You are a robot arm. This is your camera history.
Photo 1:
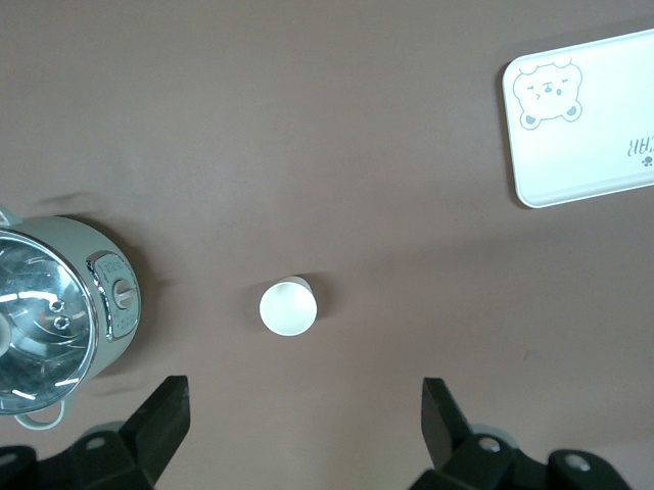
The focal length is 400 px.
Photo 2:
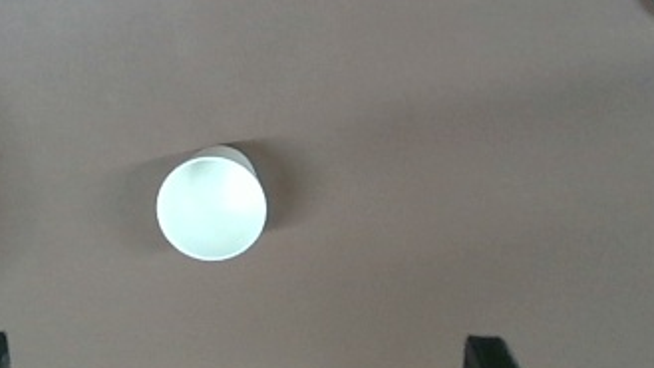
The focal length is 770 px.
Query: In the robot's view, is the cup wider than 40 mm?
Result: yep
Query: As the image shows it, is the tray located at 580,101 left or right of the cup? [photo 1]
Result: right
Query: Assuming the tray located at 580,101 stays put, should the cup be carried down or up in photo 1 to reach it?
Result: up
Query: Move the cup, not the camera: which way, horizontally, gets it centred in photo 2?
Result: right
